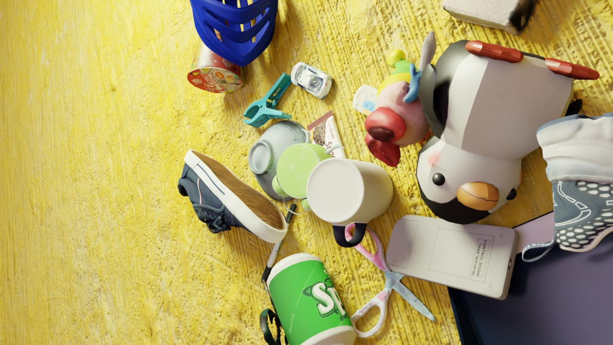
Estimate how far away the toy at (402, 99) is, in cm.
51.6
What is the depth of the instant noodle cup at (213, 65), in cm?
81.4
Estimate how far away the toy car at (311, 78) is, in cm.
68.7
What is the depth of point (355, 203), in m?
0.524
